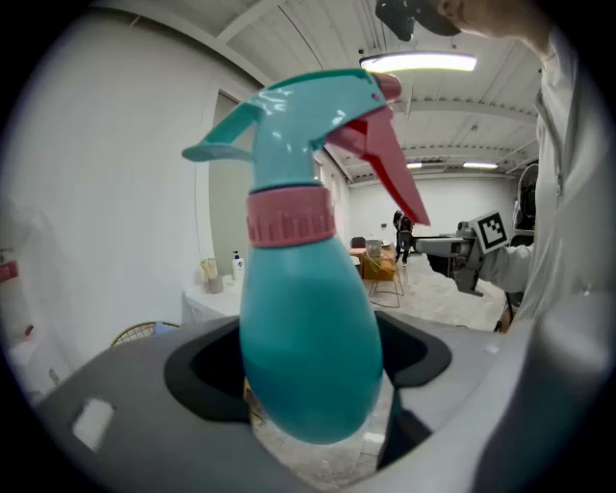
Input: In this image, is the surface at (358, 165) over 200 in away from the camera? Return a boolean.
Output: False
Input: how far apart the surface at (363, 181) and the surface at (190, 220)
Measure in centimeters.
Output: About 502.5 cm, straight-line.
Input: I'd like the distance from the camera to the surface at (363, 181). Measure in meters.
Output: 4.546 m from the camera.
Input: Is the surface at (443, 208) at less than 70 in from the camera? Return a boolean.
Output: False
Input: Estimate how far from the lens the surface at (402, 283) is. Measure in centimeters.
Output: The camera is 228.8 cm from the surface at (402, 283).
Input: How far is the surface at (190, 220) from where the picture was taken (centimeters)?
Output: The depth is 70.4 cm.
